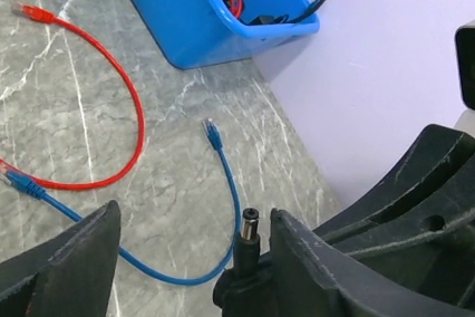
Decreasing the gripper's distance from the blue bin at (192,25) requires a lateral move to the left.
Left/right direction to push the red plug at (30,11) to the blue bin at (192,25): right.
